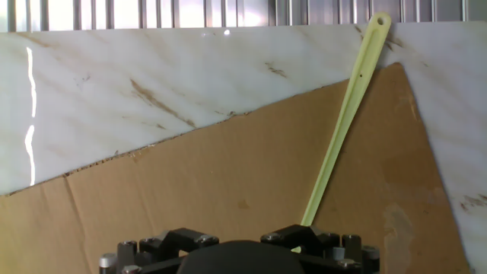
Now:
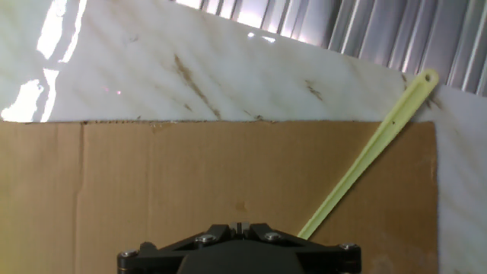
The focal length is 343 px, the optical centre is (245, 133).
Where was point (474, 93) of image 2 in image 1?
[430, 21]
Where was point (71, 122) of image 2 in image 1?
[54, 178]
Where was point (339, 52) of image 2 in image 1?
[288, 25]
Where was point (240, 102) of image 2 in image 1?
[209, 104]
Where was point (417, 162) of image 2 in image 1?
[396, 106]
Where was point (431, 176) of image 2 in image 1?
[414, 114]
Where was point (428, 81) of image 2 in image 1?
[382, 24]
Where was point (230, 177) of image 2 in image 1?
[223, 180]
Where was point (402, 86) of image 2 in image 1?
[359, 37]
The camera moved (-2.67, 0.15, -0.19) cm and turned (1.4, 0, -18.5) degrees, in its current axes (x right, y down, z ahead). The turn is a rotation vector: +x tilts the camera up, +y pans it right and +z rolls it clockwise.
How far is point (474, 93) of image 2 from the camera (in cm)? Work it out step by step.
In image 1: (430, 21)
Lens distortion: small
Without the rotation = (430, 21) rotated by (-1.4, 0, 18.5) degrees = (454, 94)
Shift in x = 454 - 474 = -20 px
Pixels from centre = 454 - 245 = 209 px
Depth = (focal length * move right - pixels from centre * move ahead) / shift = (343 * (-2.67) - 209 * (-0.19)) / (-20) = (-915.81 - (-39.71)) / (-20) = -876.1 / (-20) = 43.8 cm
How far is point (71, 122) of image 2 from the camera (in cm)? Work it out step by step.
In image 1: (54, 178)
Lens distortion: small
Without the rotation = (54, 178) rotated by (-1.4, 0, 18.5) degrees = (48, 123)
Shift in x = 48 - 71 = -23 px
Pixels from centre = 48 - 245 = -197 px
Depth = (focal length * move right - pixels from centre * move ahead) / shift = (343 * (-2.67) - (-197) * (-0.19)) / (-23) = (-915.81 - 37.43) / (-23) = -953.24 / (-23) = 41.4 cm
